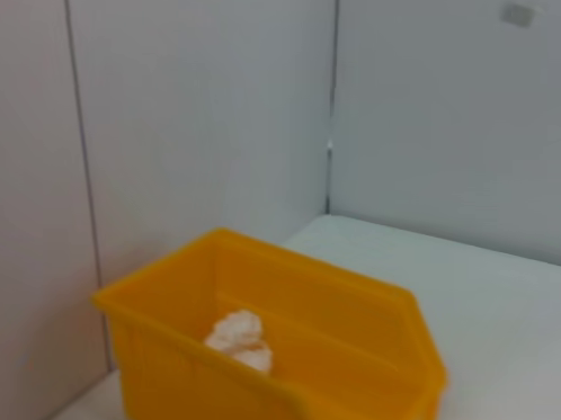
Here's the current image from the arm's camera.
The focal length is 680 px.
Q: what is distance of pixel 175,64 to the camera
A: Approximately 56.4 centimeters
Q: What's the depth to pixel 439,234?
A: Approximately 82.5 centimeters
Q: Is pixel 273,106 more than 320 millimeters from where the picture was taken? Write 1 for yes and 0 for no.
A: 1
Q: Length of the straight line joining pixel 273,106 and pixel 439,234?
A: Approximately 26.5 centimeters
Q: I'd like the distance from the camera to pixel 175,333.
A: Approximately 43.8 centimeters
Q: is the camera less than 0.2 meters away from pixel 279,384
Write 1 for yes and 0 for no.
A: 0
